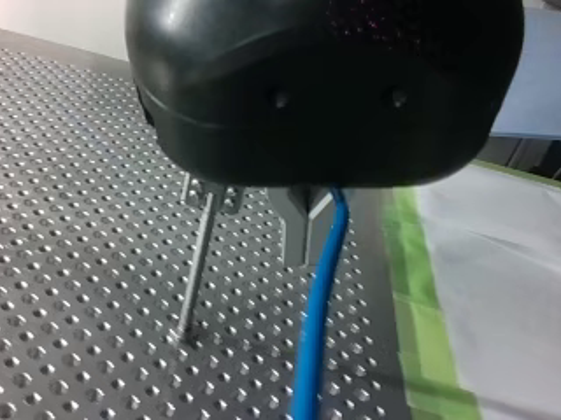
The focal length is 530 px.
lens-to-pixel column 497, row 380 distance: 15.5 inches.
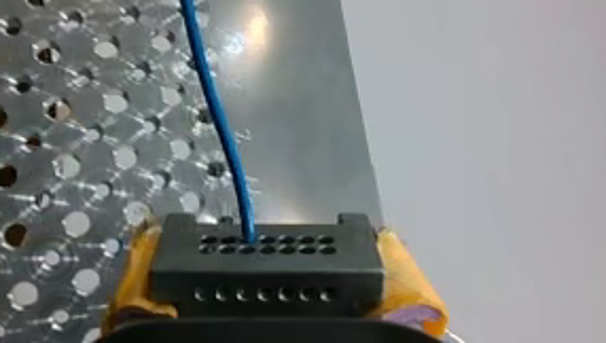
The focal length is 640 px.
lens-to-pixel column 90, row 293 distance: 8.3 inches.
